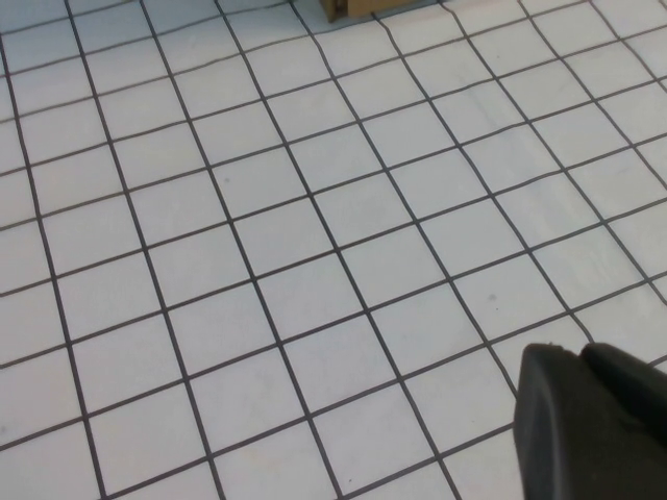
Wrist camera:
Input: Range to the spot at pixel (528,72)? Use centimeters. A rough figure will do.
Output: 40 centimetres
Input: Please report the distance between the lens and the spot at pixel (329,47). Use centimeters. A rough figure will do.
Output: 40 centimetres
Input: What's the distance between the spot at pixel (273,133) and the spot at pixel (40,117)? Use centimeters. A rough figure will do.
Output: 14 centimetres
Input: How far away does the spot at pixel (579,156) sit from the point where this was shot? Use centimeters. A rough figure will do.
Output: 37 centimetres
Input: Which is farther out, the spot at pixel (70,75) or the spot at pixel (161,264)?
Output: the spot at pixel (70,75)
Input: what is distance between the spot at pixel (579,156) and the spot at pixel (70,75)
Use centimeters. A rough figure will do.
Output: 31 centimetres
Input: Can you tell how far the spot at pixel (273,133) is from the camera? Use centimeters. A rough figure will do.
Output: 37 centimetres
